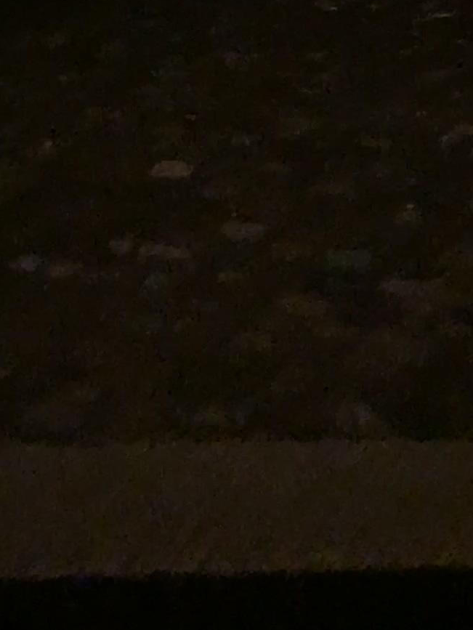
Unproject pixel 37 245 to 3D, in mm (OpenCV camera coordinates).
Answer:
(-399, -137, 2320)

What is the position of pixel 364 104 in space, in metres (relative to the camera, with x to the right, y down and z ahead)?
(0.35, -0.58, 3.15)

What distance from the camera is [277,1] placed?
4.25 m

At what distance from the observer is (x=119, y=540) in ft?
4.78

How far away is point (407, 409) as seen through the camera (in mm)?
1792

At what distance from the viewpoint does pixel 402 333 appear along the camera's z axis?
2.02m

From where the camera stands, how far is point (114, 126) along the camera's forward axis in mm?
2956

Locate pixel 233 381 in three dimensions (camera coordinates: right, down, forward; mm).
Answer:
(-5, 103, 1840)

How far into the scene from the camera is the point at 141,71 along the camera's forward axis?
3.38 meters

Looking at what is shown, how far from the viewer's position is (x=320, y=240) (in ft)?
7.76

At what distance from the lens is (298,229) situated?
2.41m

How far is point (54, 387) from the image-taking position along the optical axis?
1.79 metres
